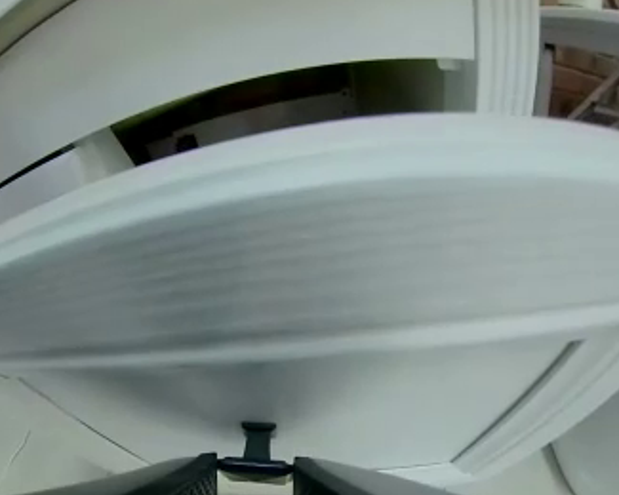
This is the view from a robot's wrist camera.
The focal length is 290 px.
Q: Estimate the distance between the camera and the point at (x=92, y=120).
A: About 7.0in.
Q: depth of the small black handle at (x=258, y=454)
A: About 3.5in.
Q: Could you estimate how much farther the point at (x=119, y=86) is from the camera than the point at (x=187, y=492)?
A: About 4.3in.
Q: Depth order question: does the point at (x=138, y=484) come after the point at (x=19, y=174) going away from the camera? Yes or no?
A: No.
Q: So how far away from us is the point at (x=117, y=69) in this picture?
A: About 6.4in.
